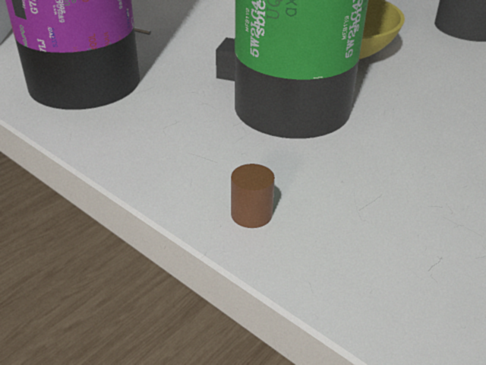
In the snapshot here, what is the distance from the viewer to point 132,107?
0.367 m

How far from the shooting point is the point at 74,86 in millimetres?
353

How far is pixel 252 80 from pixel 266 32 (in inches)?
1.32

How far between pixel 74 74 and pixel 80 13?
3.9cm

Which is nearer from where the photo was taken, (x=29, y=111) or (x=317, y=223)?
(x=317, y=223)

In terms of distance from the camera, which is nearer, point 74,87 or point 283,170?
point 283,170

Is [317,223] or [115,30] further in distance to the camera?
[115,30]

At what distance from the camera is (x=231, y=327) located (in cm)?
115.7

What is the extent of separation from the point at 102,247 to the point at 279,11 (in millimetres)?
1122

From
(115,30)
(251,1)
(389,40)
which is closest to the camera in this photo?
(251,1)

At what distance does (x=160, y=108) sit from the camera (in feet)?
1.203

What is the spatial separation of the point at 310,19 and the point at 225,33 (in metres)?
0.177

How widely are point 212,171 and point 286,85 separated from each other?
0.064 meters

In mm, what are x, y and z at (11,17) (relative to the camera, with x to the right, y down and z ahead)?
(-140, -100, 340)

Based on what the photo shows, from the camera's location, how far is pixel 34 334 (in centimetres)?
113.6

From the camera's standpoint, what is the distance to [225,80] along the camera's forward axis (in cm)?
39.7

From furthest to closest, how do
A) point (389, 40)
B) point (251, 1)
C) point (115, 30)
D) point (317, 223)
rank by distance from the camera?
point (389, 40) > point (115, 30) > point (251, 1) > point (317, 223)

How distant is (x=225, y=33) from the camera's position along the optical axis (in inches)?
18.18

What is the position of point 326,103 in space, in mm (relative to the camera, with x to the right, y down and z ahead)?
(49, -46, 330)

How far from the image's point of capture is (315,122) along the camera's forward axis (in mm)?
335

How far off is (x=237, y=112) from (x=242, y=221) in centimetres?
10.5

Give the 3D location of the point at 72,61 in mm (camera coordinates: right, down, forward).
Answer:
(-104, -74, 343)

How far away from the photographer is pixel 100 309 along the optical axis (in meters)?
1.189
